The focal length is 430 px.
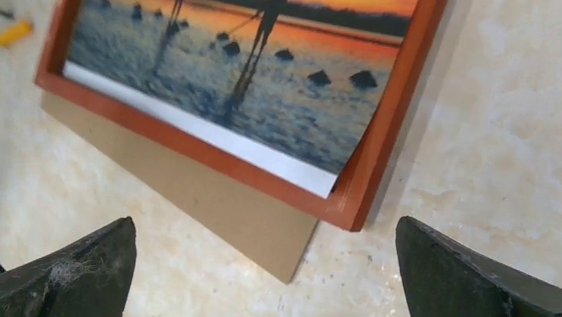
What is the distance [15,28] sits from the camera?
581 millimetres

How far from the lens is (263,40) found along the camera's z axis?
35.3cm

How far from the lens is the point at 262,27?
0.356m

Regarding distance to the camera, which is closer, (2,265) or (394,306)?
(394,306)

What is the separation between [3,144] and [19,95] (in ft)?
0.238

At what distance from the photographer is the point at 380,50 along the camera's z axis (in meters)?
0.289

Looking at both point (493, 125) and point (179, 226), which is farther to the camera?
point (179, 226)

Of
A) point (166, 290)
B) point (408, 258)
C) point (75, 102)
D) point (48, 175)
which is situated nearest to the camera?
point (408, 258)

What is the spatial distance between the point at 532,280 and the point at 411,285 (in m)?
0.044

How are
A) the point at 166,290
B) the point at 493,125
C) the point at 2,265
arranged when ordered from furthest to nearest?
the point at 2,265, the point at 166,290, the point at 493,125

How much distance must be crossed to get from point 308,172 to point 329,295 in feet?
0.301

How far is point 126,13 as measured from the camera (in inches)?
18.15

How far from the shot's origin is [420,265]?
12.4 centimetres

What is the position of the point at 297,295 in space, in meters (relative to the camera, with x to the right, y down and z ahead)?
(0.012, 0.104, 0.325)

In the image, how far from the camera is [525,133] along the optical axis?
0.842 feet

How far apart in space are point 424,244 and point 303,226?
8.24 inches

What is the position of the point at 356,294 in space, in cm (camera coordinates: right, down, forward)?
(5.3, 9.5, 30.1)

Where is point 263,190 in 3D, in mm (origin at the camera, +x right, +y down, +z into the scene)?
(-13, 24, 323)

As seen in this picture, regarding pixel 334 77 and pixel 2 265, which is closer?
pixel 334 77

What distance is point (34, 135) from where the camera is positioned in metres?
0.548

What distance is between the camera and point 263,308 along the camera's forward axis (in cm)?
34.0

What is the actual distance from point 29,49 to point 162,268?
14.89 inches

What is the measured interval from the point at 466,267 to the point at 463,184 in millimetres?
189
